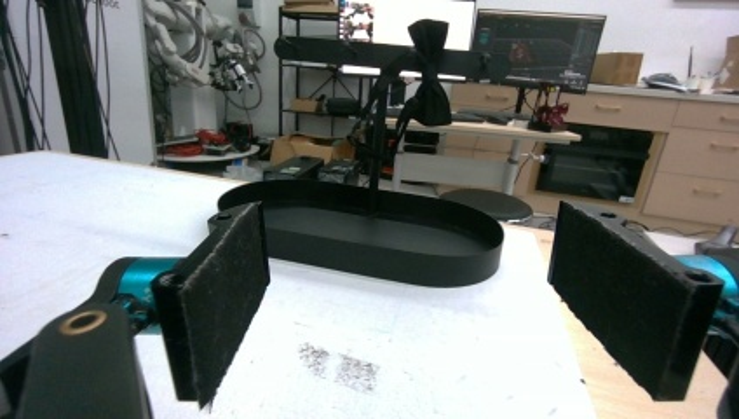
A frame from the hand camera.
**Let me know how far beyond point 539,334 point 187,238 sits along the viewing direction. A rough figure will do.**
10 cm

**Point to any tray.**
366,231

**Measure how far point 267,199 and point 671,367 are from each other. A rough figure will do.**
44 cm

